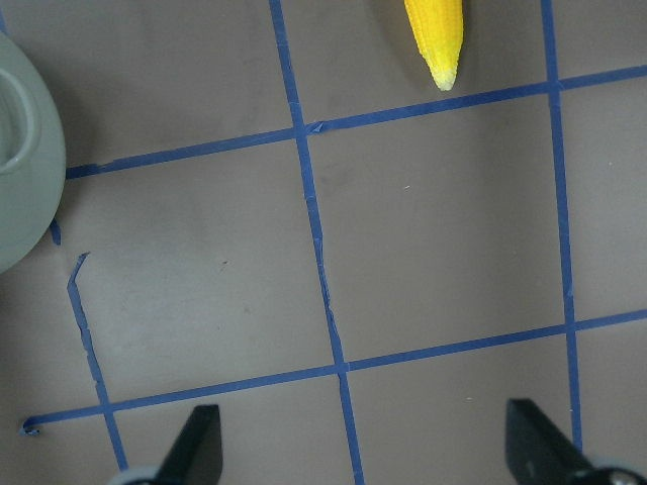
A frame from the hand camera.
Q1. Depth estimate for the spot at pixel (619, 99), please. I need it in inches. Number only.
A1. 17.1

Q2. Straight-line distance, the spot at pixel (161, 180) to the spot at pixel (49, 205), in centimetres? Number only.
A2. 9.5

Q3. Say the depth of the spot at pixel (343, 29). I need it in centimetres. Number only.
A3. 41.5

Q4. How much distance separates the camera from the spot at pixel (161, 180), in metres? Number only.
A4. 0.437

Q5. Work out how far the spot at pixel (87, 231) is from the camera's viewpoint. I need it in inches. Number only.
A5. 17.5

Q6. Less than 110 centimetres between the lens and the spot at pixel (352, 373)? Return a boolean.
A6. True

